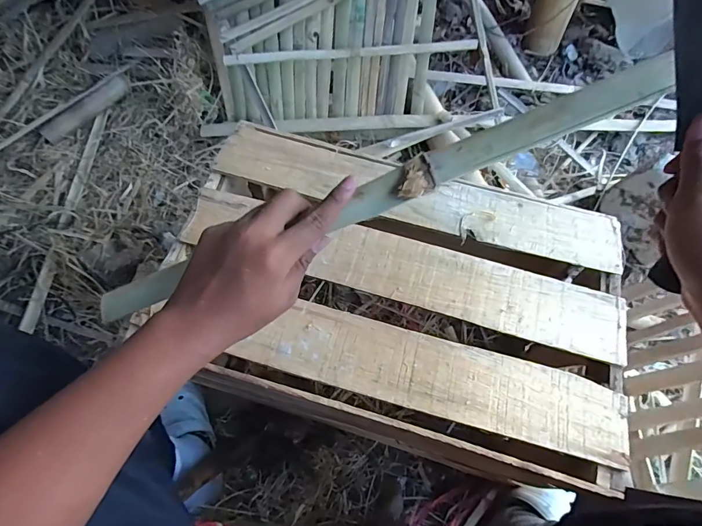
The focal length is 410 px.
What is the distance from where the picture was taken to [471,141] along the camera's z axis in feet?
1.03

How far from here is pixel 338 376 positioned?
1.571 ft

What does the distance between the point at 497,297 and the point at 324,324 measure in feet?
0.74

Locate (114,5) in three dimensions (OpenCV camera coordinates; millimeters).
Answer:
(-602, -655, 1044)

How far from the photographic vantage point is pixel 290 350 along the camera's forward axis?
0.49 meters

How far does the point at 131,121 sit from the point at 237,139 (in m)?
0.55

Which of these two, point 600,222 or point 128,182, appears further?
point 128,182

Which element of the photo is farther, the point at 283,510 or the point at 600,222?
the point at 283,510

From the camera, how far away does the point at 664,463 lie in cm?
71.6

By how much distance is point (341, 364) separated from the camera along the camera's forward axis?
0.48 metres

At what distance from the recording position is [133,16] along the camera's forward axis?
1055 millimetres

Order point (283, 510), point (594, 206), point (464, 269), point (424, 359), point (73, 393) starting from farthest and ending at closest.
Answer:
point (594, 206) → point (283, 510) → point (464, 269) → point (424, 359) → point (73, 393)

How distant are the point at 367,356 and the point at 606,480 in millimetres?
291

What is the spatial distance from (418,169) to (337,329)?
0.25 m

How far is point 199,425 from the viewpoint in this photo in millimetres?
695

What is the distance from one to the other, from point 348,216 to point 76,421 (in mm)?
238

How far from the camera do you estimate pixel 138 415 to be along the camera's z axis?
11.66 inches

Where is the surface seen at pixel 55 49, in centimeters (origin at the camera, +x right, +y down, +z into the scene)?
(-72.0, -52.2, 100.2)

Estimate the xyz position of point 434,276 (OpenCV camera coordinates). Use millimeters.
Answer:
(110, 17, 538)

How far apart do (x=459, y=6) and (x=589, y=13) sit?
1.257ft

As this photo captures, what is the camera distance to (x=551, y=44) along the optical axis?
3.639 feet

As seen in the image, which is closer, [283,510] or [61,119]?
[283,510]

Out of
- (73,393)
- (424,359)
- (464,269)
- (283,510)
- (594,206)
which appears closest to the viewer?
(73,393)
